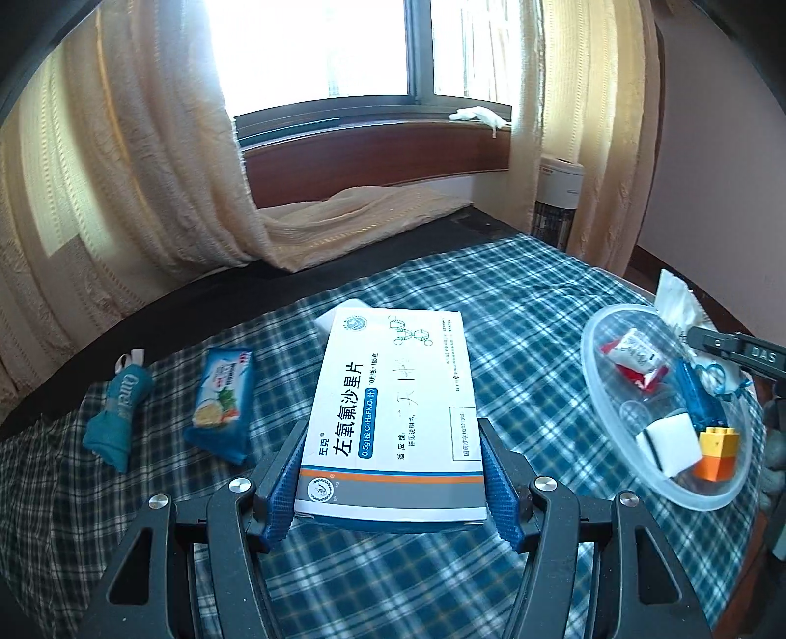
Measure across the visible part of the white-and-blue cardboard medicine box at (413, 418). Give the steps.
Physical size ≈ 6.3 cm
Edge pixels: (310, 415), (478, 421)
Size in the image = √((478 − 310)² + (421 − 415)²) = 168 px
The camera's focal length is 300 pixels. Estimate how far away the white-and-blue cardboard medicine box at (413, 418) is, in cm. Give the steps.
Distance = focal length × physical size ÷ size in the image = 300 × 6.3 ÷ 168 = 11.2 cm
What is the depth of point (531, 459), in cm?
18.6
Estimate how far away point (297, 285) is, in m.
0.346
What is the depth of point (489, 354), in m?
0.256
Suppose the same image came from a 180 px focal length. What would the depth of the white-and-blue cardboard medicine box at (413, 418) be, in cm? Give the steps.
Distance = focal length × physical size ÷ size in the image = 180 × 6.3 ÷ 168 = 6.8 cm
